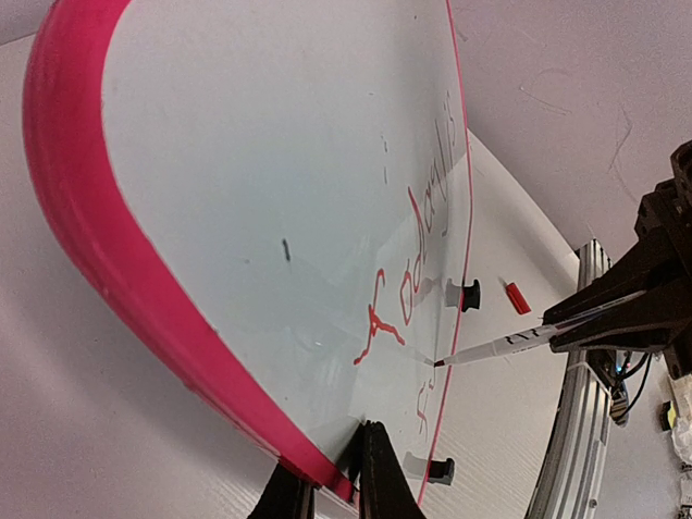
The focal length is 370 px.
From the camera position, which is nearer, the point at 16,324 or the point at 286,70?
the point at 286,70

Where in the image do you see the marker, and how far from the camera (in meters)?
(508, 345), 0.184 meters

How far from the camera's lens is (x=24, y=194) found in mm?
195

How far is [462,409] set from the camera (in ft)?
0.99

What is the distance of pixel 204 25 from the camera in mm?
47

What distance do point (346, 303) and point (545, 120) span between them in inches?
24.04

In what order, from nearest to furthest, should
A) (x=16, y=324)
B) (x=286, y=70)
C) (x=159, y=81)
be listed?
(x=159, y=81) → (x=286, y=70) → (x=16, y=324)

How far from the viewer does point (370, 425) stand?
0.292ft

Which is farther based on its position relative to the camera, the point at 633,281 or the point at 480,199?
the point at 480,199

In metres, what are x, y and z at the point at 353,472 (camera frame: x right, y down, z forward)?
(0.002, 0.056, 0.087)

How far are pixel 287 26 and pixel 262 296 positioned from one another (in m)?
0.05

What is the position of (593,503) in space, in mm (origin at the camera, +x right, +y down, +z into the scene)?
(292, 285, 301)

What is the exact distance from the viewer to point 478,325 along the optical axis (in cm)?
36.0

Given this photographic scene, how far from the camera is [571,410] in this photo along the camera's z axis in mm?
365

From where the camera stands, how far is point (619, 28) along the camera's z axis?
391 mm

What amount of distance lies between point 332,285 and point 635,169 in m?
0.66

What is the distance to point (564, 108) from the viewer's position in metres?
0.51

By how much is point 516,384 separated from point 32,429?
41.6cm
